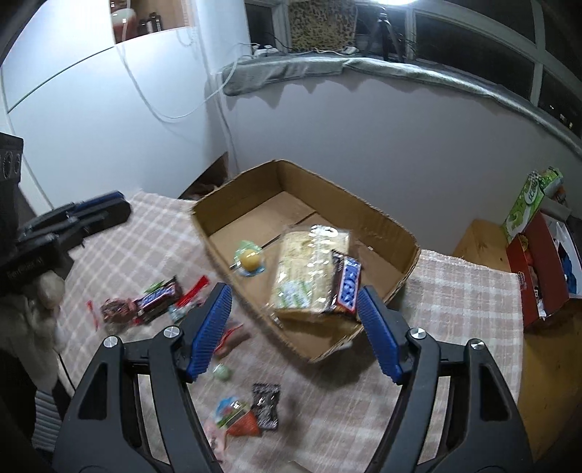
Prompt: Between pixel (347, 352) and pixel (408, 210), how far is it? Report lengths in cm.
Response: 64.3cm.

Prompt: In this picture, how far from the camera is pixel (458, 106)? Report lengths in cm.
Response: 40.6cm.

Prompt: Where along the depth axis is pixel (408, 210), counting from the camera? Report lengths in cm.
Response: 70.8cm.

Prompt: From the camera, how far is pixel (178, 360)? Report lengths in cm.
Response: 6.2cm.

Prompt: Which one is closer to the lens, pixel (347, 352) or pixel (452, 265), in this image?
Response: Pixel (347, 352).

